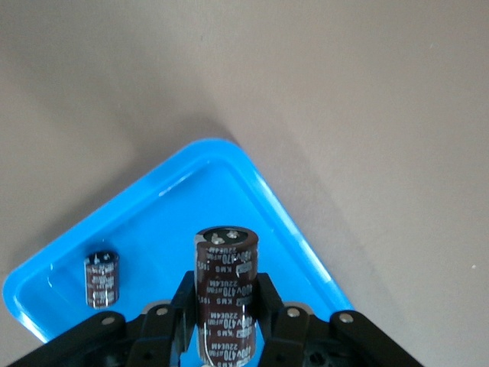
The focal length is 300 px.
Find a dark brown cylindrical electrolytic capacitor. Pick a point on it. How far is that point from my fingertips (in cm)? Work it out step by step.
Where the fingertips would meet: at (228, 298), depth ≈ 16.4 cm
Dark brown cylindrical electrolytic capacitor: at (224, 294), depth ≈ 12.7 cm
Forward = object depth - fingertip depth = 12.7 - 16.4 = -3.7 cm
Right of the fingertips ≈ 0.1 cm
Down from the fingertips ≈ -1.6 cm
Straight-line distance = √(forward² + right² + down²) = √((-3.7)² + 0.1² + (-1.6)²) = 4.0 cm
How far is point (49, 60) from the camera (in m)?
0.239
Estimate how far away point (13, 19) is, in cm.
23.0
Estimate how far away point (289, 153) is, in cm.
27.1
